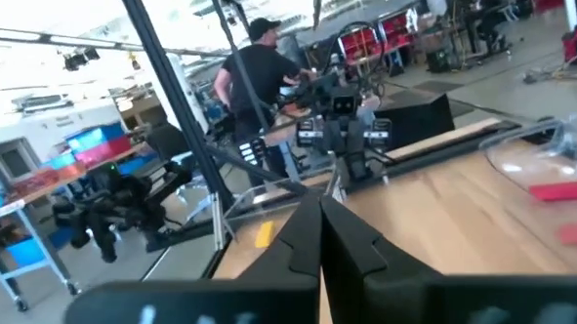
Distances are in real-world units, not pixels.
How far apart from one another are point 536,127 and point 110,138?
4162 mm

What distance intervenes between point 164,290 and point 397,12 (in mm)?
6066

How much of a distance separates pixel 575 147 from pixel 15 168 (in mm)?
5251

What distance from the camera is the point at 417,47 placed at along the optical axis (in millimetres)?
5384

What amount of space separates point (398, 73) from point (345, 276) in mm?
5996

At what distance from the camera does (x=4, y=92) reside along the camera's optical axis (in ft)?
13.87

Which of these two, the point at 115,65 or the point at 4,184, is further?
the point at 115,65

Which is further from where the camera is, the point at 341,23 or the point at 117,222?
the point at 341,23

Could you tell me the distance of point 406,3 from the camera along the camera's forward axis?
5.18 metres

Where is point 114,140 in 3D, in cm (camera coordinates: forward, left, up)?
(387.6, 212.6, 27.0)

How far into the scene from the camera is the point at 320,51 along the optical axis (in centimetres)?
516.7

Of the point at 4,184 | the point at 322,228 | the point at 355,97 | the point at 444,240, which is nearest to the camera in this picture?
the point at 322,228

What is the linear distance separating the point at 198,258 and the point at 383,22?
549.9 centimetres

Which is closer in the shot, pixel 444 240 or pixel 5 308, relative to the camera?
pixel 444 240

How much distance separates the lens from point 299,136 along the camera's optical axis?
63.8cm

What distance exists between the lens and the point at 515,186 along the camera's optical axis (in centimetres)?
54.5

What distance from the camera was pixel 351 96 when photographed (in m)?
0.61

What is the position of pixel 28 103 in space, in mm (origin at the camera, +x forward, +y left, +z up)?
(4408, 3630, 812)

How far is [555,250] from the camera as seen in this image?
39.0 cm

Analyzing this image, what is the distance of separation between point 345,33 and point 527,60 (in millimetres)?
2754

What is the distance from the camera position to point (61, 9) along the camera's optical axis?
3.95 meters

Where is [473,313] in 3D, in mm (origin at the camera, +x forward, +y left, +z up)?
(36, -21, -17)

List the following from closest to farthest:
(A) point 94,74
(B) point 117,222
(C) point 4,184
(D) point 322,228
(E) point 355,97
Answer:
(D) point 322,228
(E) point 355,97
(B) point 117,222
(C) point 4,184
(A) point 94,74
